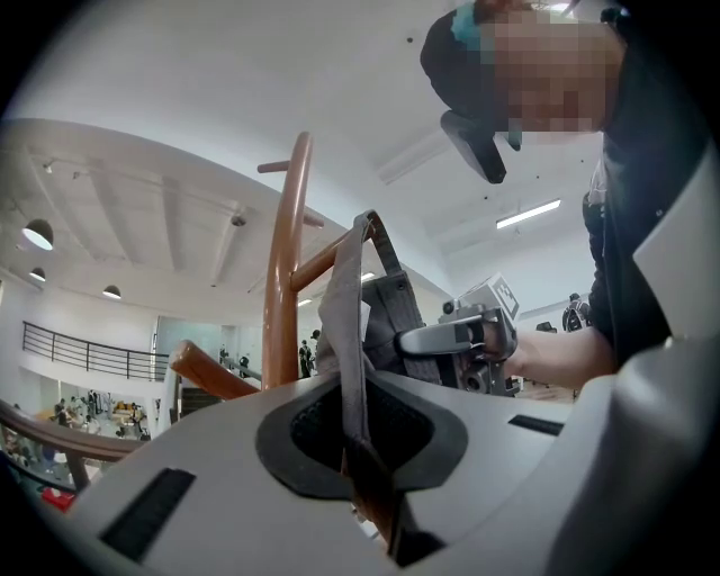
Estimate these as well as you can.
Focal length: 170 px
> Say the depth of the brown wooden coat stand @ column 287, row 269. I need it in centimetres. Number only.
14.7
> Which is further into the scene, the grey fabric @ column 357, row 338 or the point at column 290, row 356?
point at column 290, row 356
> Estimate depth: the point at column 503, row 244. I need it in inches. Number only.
121.0
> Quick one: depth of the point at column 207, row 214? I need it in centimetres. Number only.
205.0
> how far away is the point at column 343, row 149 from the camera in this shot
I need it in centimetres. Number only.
160.3
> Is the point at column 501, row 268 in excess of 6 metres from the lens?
no
